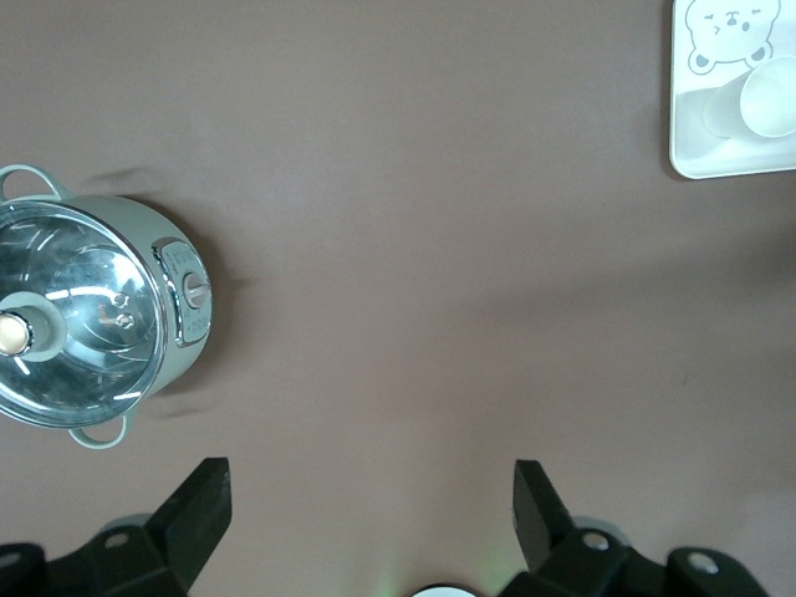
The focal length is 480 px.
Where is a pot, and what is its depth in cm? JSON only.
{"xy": [106, 297], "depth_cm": 53.0}
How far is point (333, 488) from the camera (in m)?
0.674
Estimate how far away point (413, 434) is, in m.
0.655
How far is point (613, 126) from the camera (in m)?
0.567
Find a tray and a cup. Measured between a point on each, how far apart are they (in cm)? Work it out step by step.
Tray: at (723, 37), depth ≈ 54.3 cm
Cup: at (755, 105), depth ≈ 50.0 cm
Offset across the image ≈ 9.4 cm
Depth offset = 54.3 − 50.0 = 4.3 cm
Total distance = √(offset across the image² + depth offset²) = √(9.4² + 4.3²) = 10.3 cm
